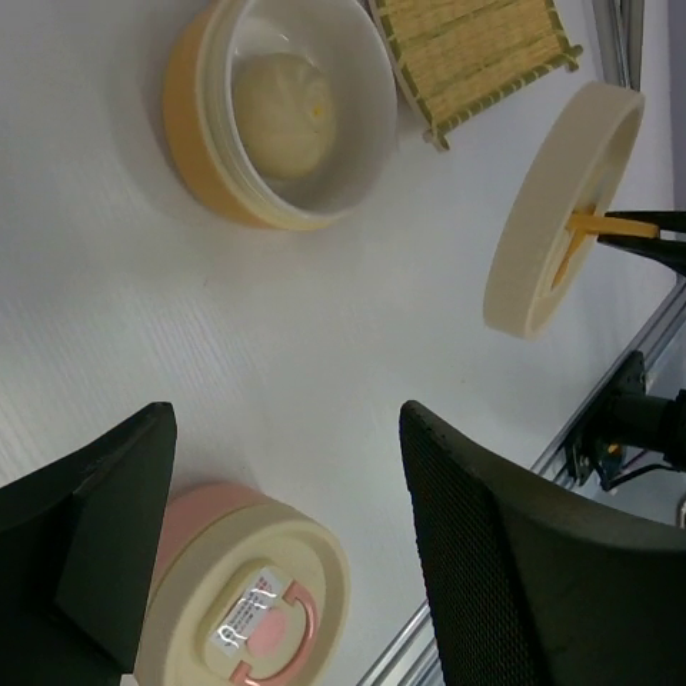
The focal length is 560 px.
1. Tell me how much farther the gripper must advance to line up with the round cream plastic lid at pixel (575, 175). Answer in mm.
approx. 108 mm
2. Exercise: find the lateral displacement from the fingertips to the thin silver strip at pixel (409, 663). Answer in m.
right by 0.111 m
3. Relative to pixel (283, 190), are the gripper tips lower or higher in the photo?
lower
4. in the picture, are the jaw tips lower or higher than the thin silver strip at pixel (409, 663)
higher
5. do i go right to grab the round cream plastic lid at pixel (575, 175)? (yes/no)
yes
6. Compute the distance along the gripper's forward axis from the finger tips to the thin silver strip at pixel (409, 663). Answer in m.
approx. 0.016 m
